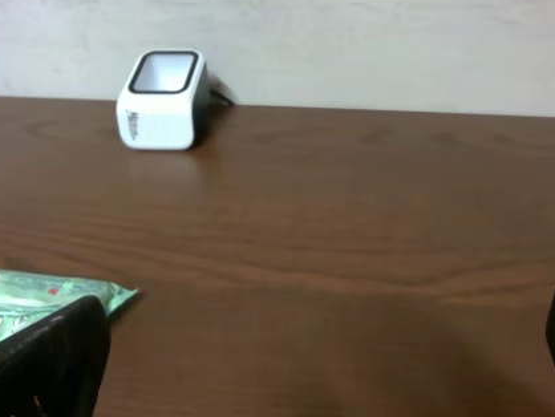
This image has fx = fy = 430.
| the chip bag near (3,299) side relative to gripper (left/right) | left |
| tool tip to the chip bag along axis (centimeters) | 14 |
